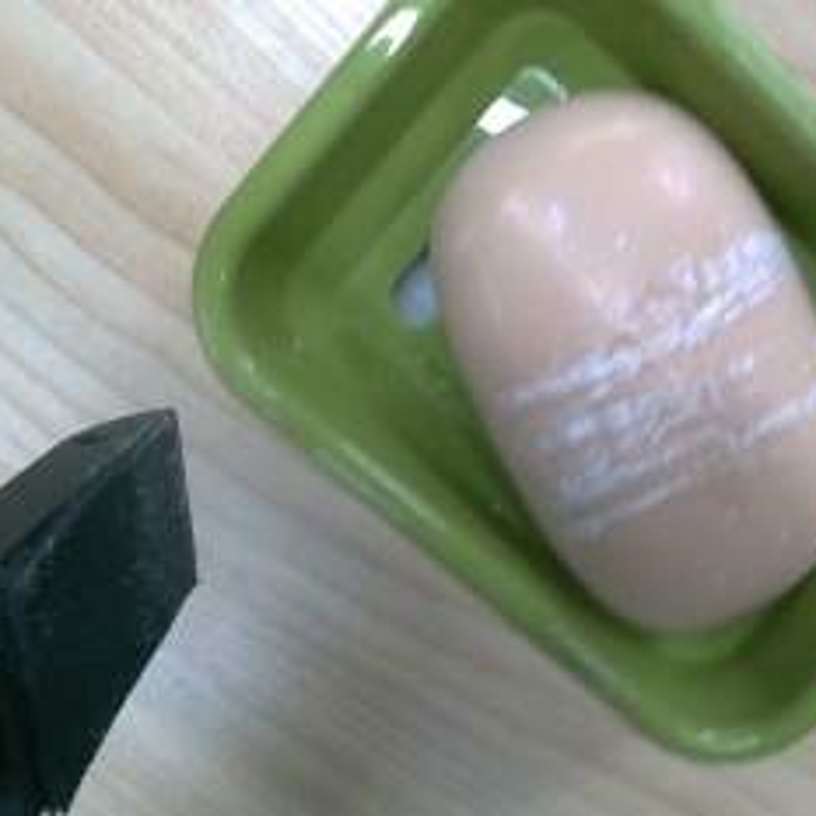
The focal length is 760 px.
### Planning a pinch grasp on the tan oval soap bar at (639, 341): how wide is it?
2.1 inches

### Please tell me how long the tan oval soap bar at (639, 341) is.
3.4 inches

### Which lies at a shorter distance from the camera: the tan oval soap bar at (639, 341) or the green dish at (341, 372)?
the tan oval soap bar

